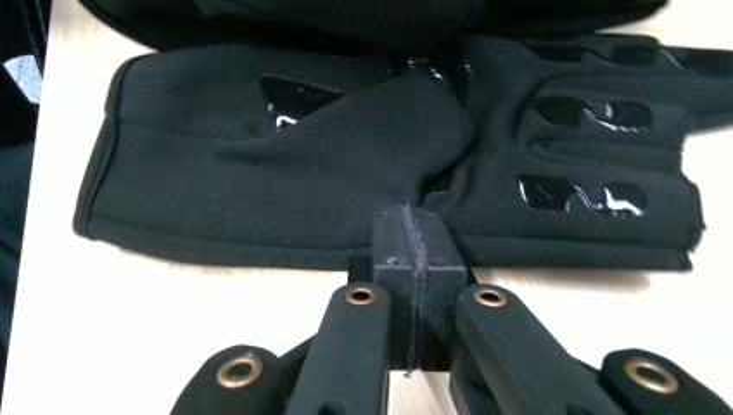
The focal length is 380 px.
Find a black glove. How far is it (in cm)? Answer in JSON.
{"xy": [163, 31], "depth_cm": 18.3}
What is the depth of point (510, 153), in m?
0.132
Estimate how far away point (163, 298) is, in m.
0.126
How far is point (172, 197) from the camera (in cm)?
12.5
